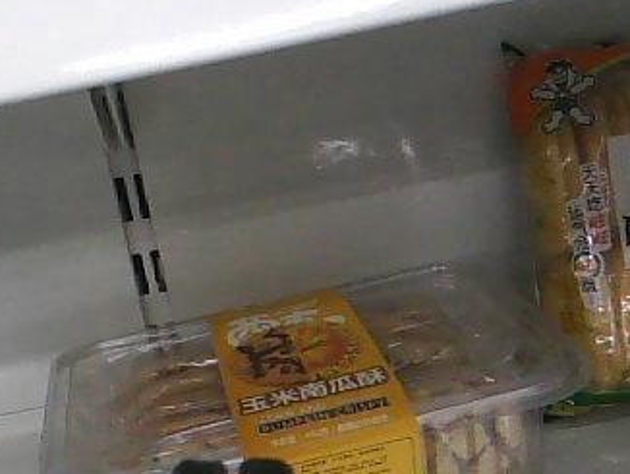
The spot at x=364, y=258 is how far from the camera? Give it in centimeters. 59.5 cm
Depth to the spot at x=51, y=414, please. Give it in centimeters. 44.7 cm
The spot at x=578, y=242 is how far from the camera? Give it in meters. 0.529 m
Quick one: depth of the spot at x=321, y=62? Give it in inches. 21.8 in
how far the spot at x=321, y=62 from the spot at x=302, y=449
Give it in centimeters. 25.1 cm
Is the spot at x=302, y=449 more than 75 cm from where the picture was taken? no
